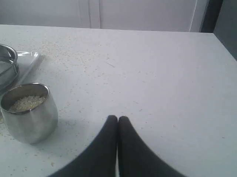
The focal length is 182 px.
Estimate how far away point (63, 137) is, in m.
0.315
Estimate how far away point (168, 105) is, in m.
0.380
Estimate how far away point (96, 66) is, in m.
0.509
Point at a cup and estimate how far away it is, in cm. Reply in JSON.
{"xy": [30, 113], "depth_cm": 26.4}
